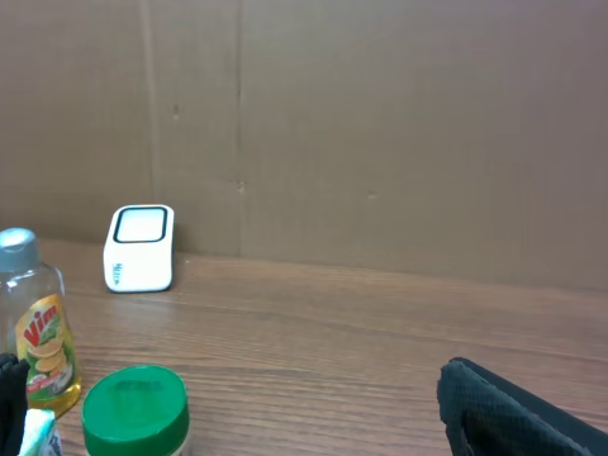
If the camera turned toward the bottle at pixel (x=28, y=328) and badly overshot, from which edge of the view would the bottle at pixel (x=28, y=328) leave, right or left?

Right.

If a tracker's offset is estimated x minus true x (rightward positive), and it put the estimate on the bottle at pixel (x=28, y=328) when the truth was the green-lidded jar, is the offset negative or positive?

Negative.

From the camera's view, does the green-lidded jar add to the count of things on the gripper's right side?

No.

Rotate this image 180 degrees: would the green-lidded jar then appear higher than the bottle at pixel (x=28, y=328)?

Yes.

